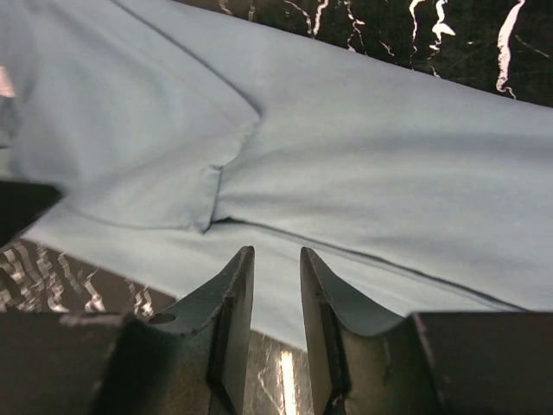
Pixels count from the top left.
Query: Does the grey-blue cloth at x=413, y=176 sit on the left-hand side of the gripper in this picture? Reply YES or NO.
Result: NO
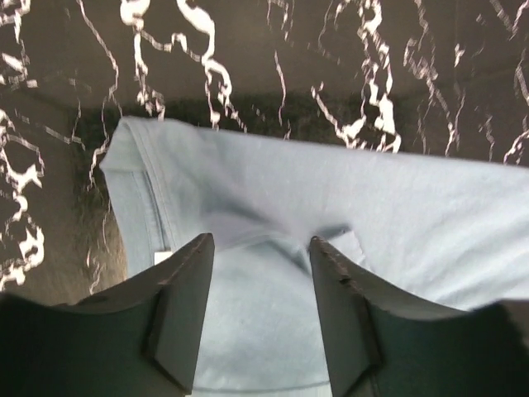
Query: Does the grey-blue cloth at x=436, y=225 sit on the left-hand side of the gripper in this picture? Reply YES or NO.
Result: NO
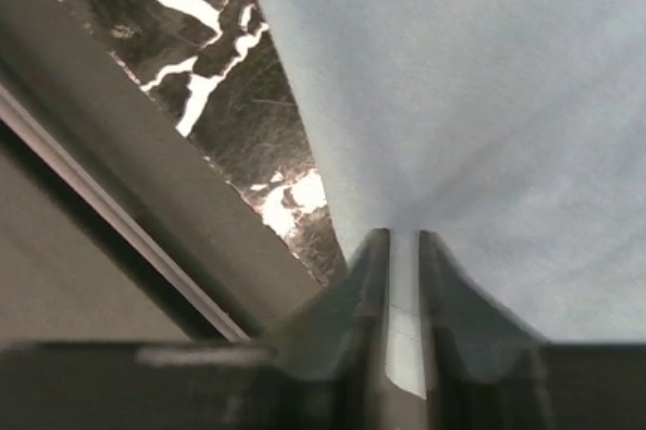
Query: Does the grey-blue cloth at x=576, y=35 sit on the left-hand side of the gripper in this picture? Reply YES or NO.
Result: NO
